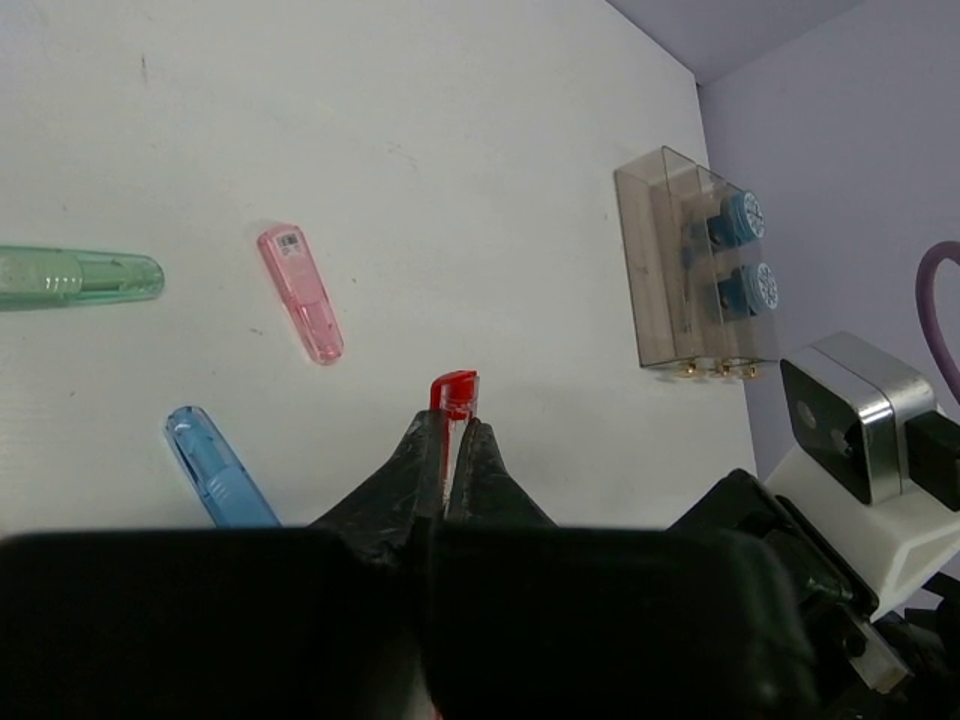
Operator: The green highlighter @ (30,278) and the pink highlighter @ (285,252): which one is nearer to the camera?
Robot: the green highlighter
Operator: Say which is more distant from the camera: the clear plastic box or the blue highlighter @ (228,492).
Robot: the clear plastic box
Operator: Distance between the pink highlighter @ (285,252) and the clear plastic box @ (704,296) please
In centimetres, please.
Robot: around 55.8cm
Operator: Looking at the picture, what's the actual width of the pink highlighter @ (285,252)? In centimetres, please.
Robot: around 2.4cm
